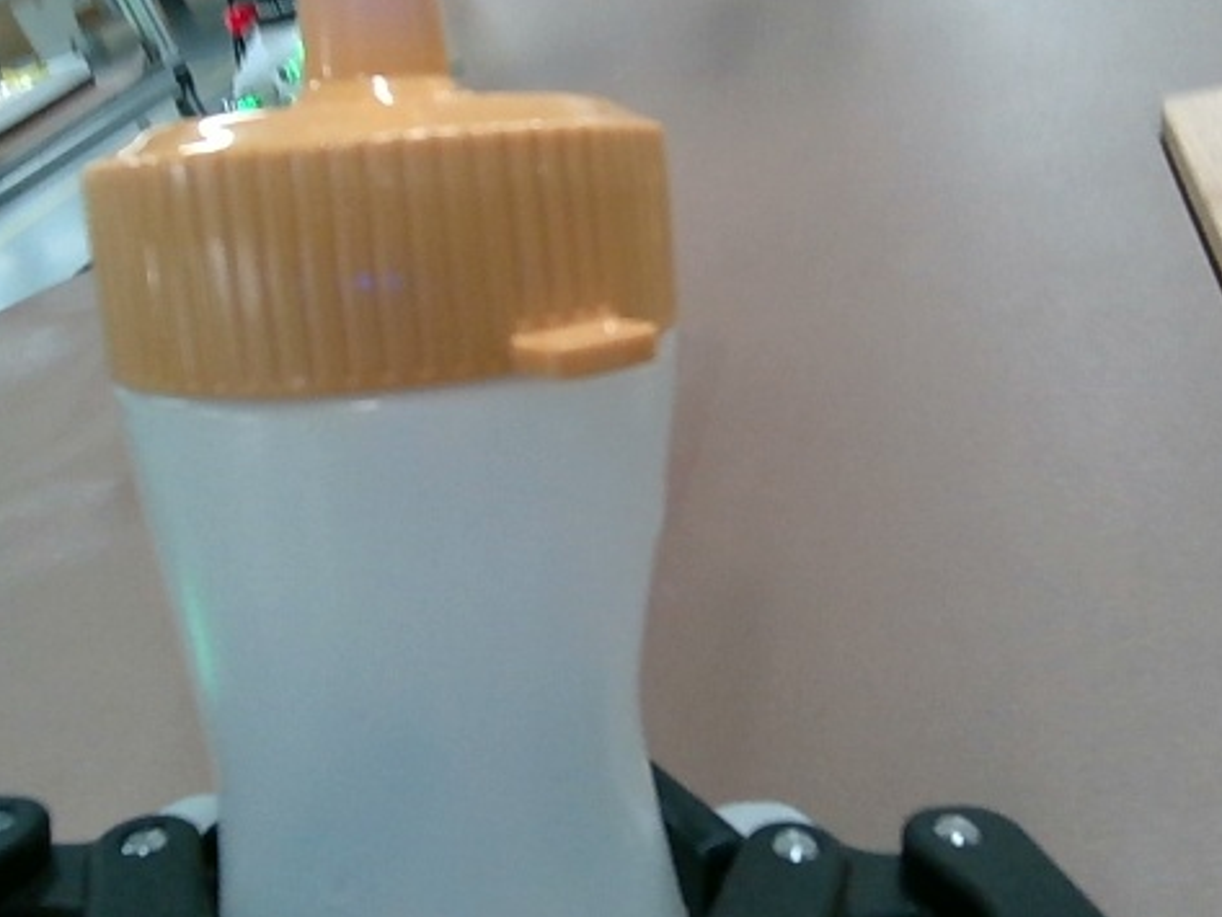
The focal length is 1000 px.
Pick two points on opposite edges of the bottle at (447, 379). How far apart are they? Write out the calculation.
Real size ≈ 4.7 cm
Opposite edges: (118, 385), (671, 376)
Apparent size = √((671 − 118)² + (385 − 376)²) = 553 px
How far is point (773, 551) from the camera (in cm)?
36.8
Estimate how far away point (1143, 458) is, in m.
0.349
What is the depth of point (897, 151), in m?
0.603
